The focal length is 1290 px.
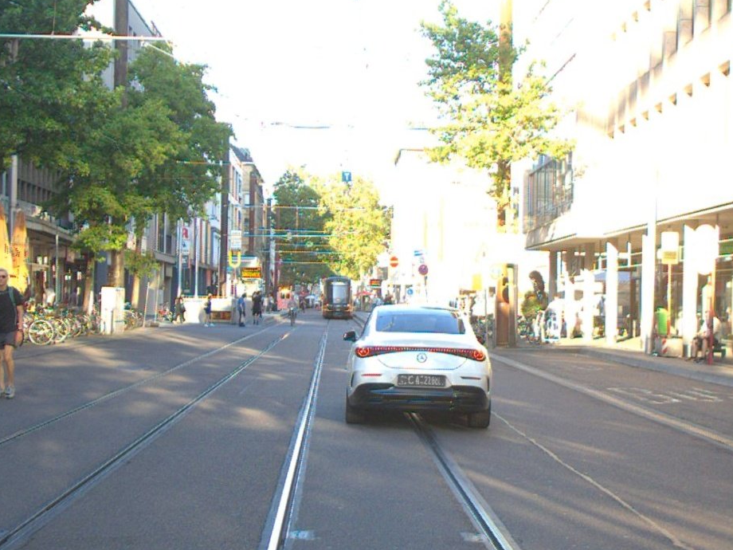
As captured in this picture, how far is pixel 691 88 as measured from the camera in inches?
1457

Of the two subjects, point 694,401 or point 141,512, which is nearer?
point 141,512

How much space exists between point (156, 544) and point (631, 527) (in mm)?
3366

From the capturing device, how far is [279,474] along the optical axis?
11291mm

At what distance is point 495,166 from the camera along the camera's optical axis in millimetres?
46467

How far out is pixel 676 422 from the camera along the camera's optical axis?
18369mm

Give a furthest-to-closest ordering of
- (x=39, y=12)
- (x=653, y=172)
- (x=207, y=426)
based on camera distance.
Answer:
(x=653, y=172)
(x=39, y=12)
(x=207, y=426)

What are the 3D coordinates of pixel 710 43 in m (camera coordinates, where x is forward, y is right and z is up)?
(34.99, 9.34, 6.00)

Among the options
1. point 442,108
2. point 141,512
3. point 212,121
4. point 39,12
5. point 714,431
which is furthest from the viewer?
point 212,121

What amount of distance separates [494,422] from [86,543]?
9365mm

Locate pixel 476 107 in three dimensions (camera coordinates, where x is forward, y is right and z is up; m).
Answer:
(44.40, 3.78, 5.51)

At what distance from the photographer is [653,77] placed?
41.1m

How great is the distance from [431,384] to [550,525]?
6.13 m

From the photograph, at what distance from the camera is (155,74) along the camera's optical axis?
2203 inches

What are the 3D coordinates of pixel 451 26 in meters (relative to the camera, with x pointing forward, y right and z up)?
(45.68, 3.02, 8.37)

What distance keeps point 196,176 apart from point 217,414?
129 feet

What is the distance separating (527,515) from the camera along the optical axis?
9333mm

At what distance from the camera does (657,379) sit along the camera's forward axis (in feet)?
90.2

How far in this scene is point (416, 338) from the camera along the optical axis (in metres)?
15.1

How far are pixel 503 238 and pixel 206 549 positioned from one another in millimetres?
38135

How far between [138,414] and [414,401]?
414cm

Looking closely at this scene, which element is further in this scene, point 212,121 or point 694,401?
point 212,121

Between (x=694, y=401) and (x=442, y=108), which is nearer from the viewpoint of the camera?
(x=694, y=401)
